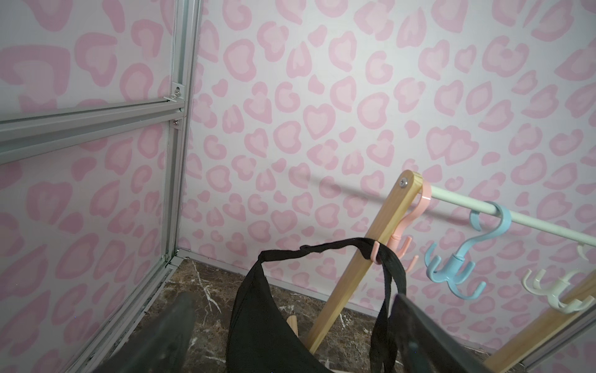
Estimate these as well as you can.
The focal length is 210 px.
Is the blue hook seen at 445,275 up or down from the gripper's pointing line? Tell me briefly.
Shift down.
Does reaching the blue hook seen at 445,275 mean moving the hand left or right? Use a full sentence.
To center on the blue hook seen at 445,275, the arm must translate right.
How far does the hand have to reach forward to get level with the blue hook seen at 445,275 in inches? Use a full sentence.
The remaining forward travel before the fingers are even with the blue hook seen at 445,275 is 5.9 inches.
